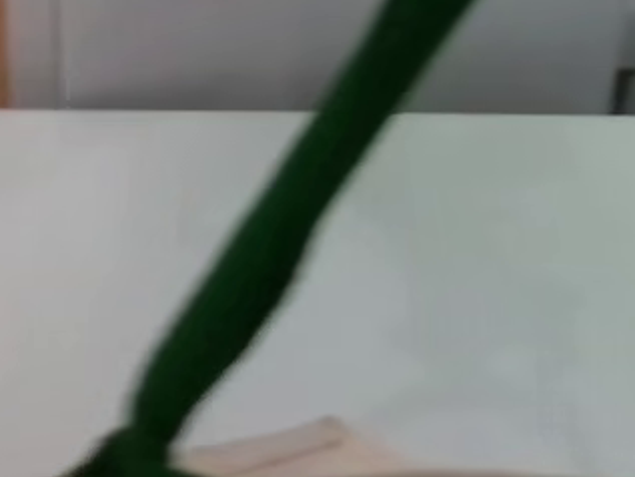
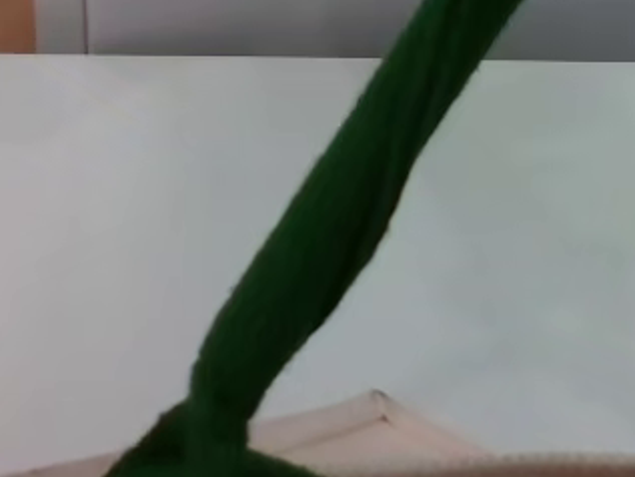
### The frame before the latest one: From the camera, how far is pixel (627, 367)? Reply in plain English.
Roughly 53.4 cm.

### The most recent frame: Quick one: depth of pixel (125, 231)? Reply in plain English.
Roughly 55.9 cm.

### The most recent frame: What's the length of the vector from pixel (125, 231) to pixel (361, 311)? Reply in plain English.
Just about 12.0 cm.

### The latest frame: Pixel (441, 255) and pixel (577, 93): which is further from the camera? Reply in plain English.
Pixel (577, 93) lies farther out.

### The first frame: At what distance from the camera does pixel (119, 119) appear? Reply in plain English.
Pixel (119, 119) sits about 74.0 cm away.

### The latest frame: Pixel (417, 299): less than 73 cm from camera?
yes

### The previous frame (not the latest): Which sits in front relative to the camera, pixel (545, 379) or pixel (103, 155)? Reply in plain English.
The nearer one is pixel (545, 379).

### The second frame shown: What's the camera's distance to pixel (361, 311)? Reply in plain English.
About 51.1 cm.

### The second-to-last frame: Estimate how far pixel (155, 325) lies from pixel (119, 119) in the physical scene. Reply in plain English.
About 22.3 cm.

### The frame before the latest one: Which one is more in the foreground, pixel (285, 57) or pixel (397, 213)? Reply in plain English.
The closer one is pixel (397, 213).

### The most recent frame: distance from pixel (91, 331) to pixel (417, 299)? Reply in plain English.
Looks like 13.5 cm.

